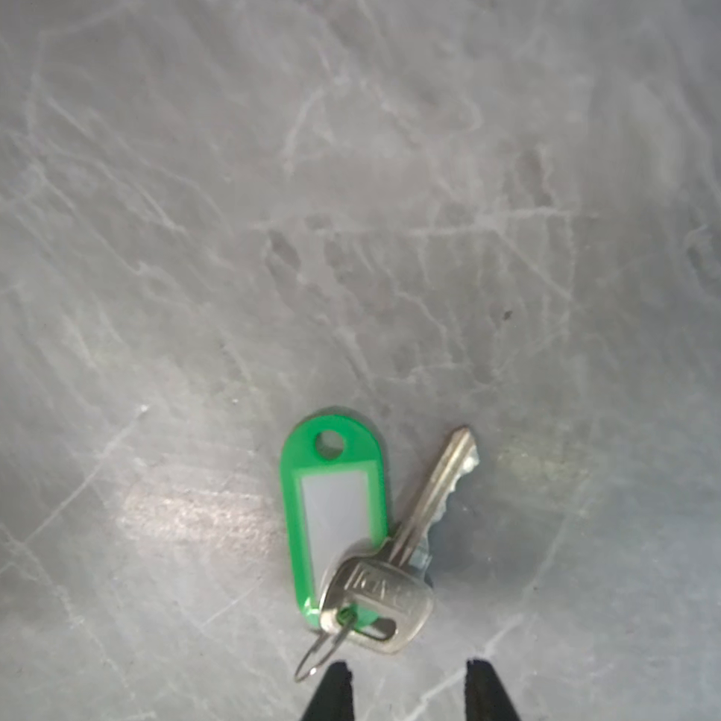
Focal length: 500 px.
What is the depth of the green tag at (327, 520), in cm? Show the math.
Actual size ≈ 2.2 cm
Opposite edges: (287, 525), (387, 513)
Apparent size = √((387 - 287)² + (525 - 513)²) = 101 px
Depth = focal length · actual size / apparent size = 500 · 2.2 / 101 = 10.9 cm
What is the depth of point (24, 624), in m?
0.115
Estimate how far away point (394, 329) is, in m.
0.103
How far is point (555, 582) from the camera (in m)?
0.119
